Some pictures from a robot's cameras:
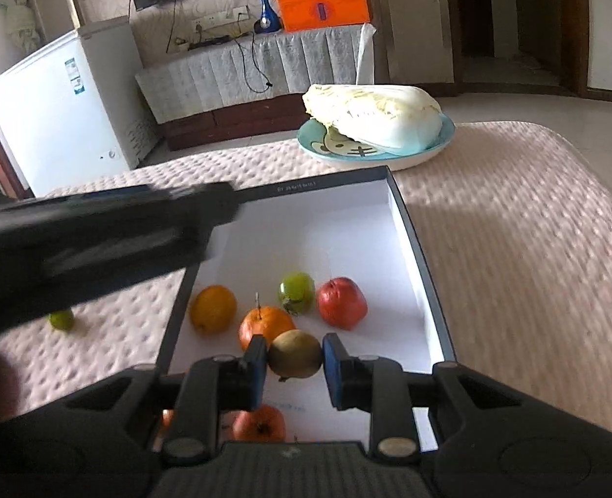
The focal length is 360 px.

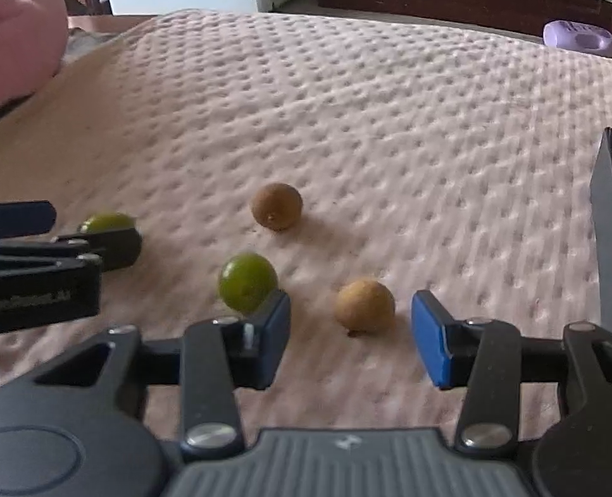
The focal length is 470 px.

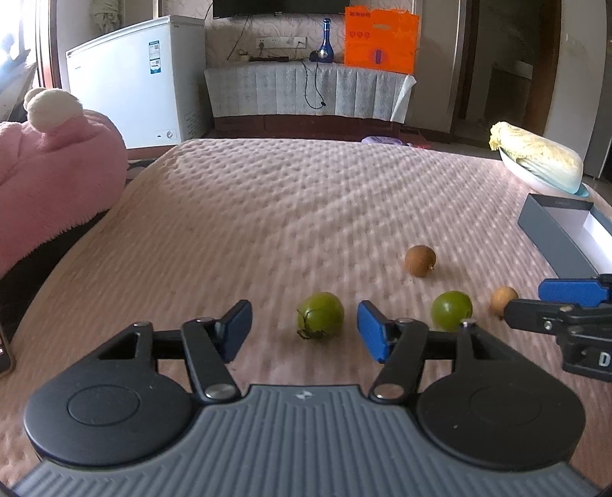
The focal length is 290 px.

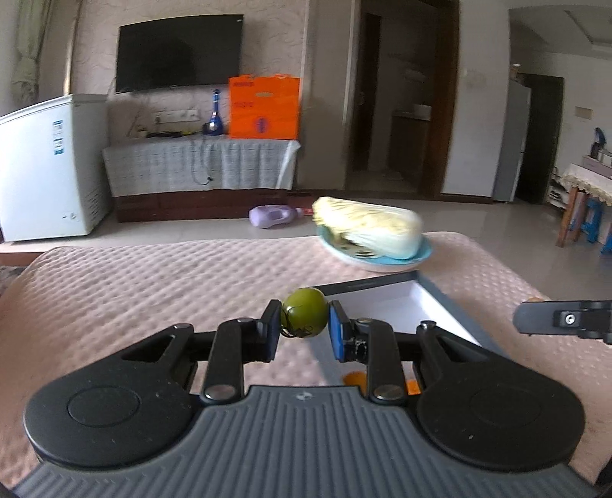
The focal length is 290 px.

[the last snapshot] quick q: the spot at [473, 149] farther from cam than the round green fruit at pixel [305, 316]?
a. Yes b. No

a

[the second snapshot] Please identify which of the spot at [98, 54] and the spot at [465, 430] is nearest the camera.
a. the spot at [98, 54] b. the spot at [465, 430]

b

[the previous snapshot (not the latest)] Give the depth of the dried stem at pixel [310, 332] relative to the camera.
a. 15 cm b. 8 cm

a

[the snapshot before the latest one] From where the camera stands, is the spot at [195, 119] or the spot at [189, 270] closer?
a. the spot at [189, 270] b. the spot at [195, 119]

a

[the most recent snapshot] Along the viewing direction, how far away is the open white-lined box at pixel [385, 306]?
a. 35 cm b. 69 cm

a

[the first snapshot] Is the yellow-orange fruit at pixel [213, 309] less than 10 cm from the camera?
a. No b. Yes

a

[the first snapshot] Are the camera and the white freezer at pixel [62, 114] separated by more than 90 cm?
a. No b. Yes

b

